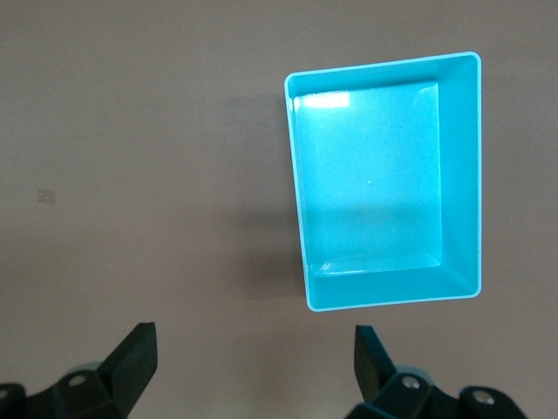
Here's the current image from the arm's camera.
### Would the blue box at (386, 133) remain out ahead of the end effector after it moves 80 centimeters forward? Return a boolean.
false

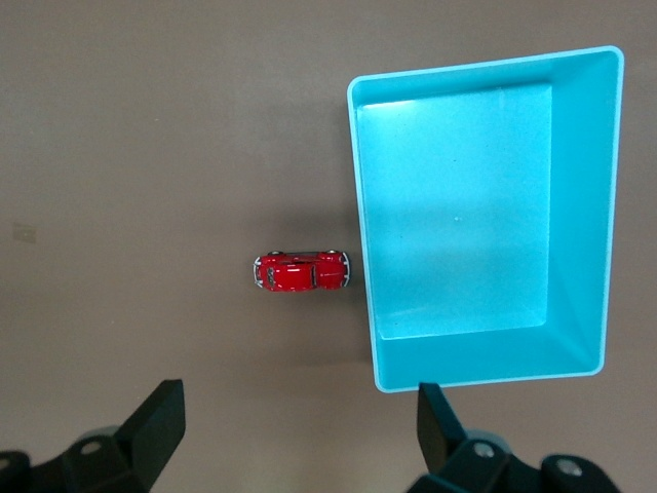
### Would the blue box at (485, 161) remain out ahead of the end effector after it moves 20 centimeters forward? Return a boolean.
true

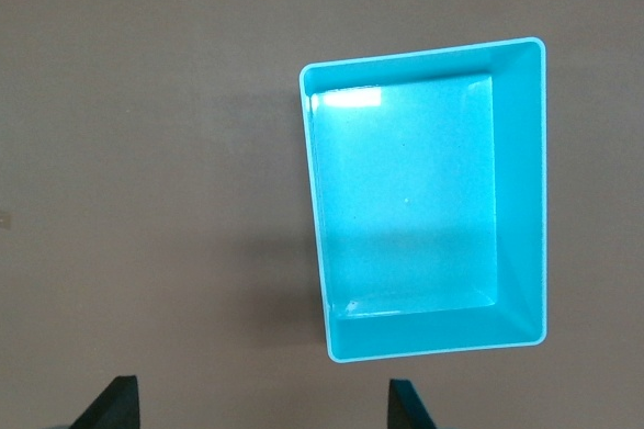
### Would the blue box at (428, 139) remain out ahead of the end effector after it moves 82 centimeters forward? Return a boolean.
false

